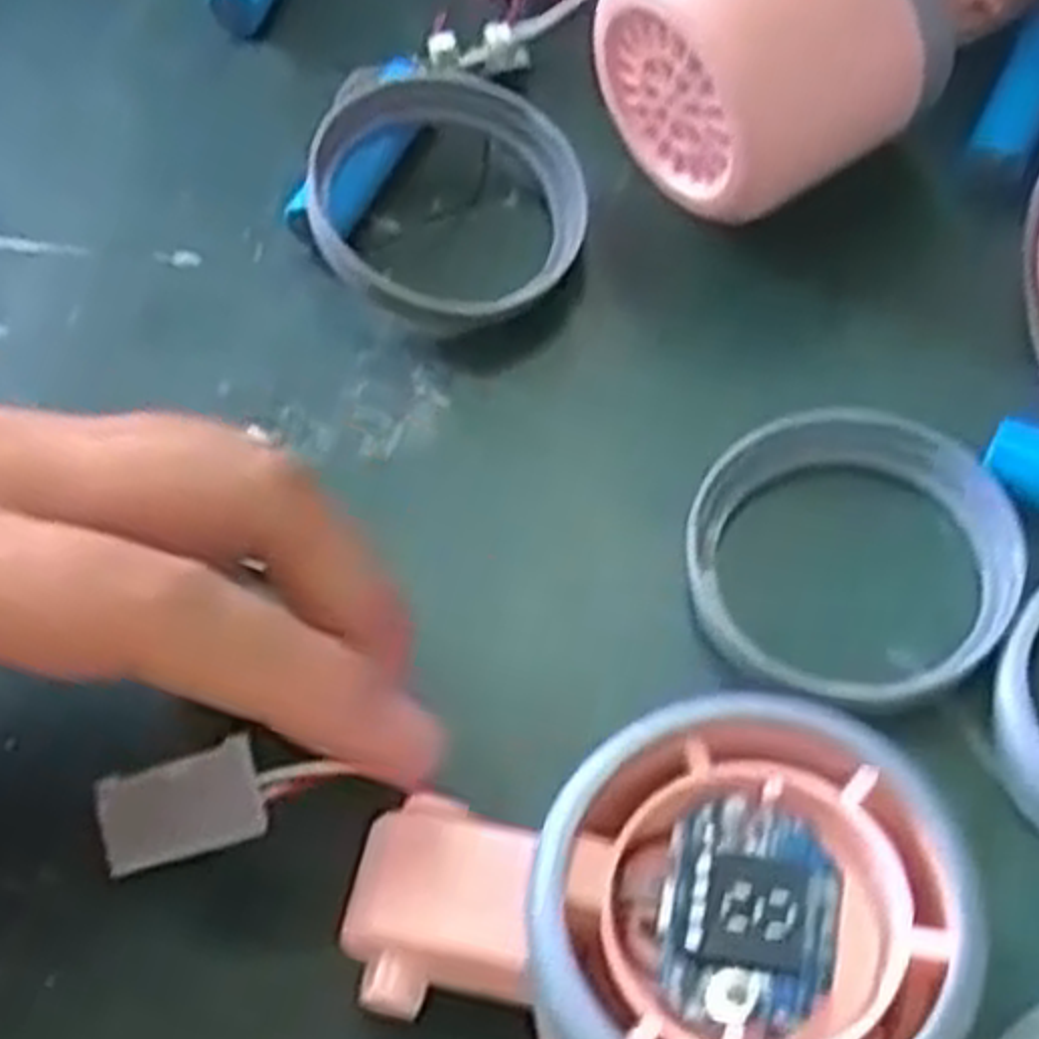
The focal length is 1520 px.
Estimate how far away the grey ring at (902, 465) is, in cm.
27.2
